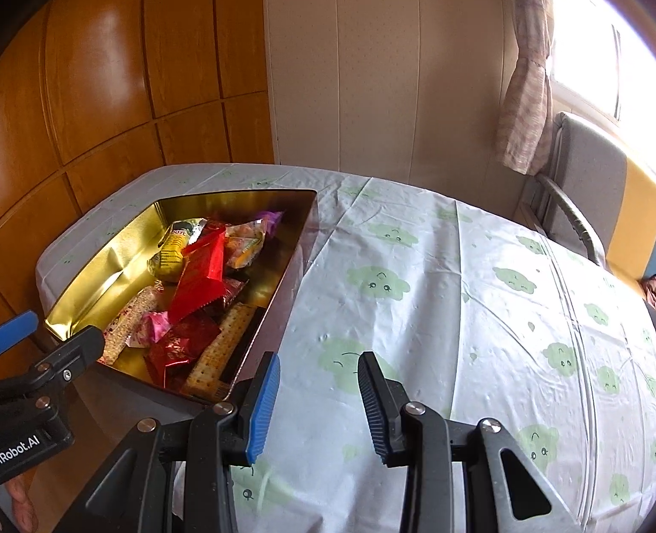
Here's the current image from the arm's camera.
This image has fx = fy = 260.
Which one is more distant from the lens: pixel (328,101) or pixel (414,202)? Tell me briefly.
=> The farther one is pixel (328,101).
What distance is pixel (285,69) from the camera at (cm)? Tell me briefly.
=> Around 112.0 cm.
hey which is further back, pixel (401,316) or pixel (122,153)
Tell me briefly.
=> Pixel (122,153), by depth.
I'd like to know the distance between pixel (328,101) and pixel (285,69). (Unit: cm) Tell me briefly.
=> Around 31.7 cm, point to point.
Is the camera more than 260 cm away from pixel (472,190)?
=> no
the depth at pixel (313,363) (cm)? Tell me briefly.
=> It's about 19.7 cm away.
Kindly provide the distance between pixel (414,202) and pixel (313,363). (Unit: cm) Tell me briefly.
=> It's about 33.0 cm.
